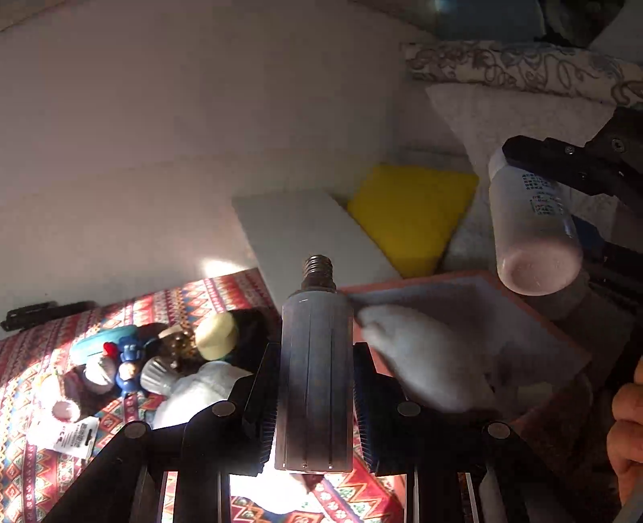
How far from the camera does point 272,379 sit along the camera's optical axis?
0.09m

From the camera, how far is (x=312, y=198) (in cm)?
58.4

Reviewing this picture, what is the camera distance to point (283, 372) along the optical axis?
0.10m

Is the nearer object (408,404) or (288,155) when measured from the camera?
(408,404)

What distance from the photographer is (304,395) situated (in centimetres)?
9.1

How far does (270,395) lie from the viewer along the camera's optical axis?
85mm

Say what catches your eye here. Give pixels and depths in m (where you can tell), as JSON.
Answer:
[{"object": "grey bulb", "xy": [316, 374], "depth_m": 0.094}, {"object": "white bulb", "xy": [161, 376], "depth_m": 0.285}, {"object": "tag", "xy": [68, 439]}, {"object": "cream cap", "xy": [217, 336]}, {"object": "tabletop", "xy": [24, 463]}, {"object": "white block", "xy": [306, 237], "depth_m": 0.495}]

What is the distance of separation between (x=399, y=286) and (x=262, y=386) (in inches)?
16.30

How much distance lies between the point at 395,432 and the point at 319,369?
0.04 m

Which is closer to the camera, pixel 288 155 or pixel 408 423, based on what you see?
pixel 408 423

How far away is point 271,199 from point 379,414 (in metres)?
0.53

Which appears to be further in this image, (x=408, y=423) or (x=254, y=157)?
(x=254, y=157)

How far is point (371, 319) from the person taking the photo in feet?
1.13

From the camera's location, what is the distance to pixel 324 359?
0.10 metres

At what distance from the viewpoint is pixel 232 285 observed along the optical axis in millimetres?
516

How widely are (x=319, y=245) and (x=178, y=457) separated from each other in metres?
0.46

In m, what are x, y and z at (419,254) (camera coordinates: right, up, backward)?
(0.219, 0.029, -0.527)

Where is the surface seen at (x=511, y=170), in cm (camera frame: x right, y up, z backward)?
(9.4, 4.8, -9.0)
